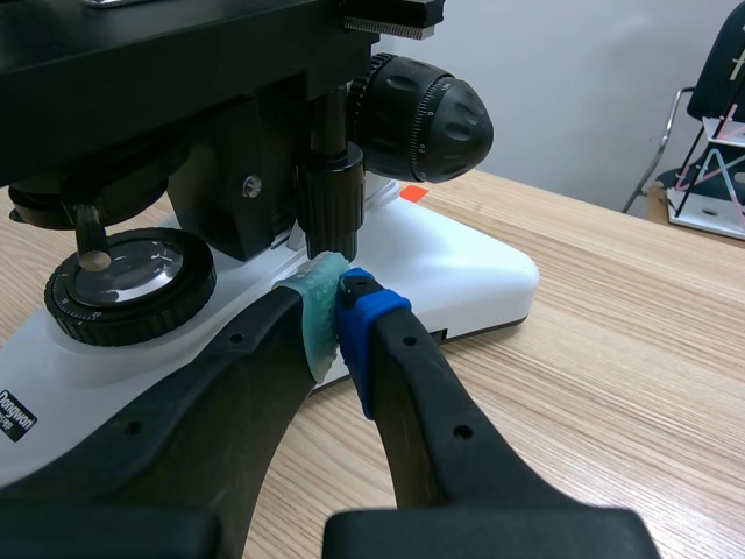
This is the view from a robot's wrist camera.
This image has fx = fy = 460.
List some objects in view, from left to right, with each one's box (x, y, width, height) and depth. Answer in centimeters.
- orange sticker: [400, 185, 28, 18], 41.5 cm
- black chair: [623, 2, 122, 212], 82.8 cm

